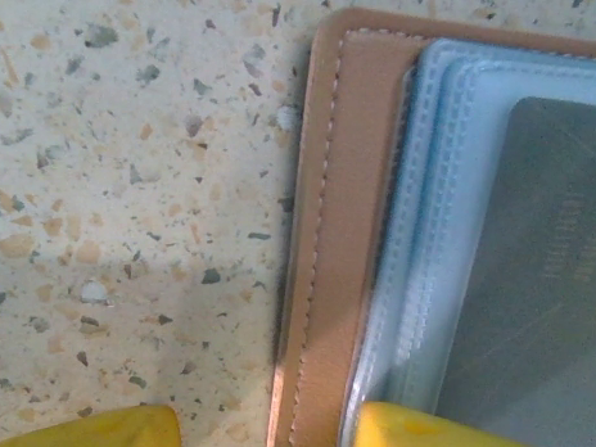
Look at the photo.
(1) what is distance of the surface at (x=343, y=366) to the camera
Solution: ~3.4 inches
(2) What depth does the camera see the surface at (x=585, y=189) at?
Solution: ~3.4 inches
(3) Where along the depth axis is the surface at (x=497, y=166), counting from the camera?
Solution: ~3.2 inches
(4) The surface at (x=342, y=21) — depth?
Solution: ~3.0 inches
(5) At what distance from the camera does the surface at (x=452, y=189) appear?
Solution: ~3.2 inches
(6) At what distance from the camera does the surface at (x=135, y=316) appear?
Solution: ~3.1 inches
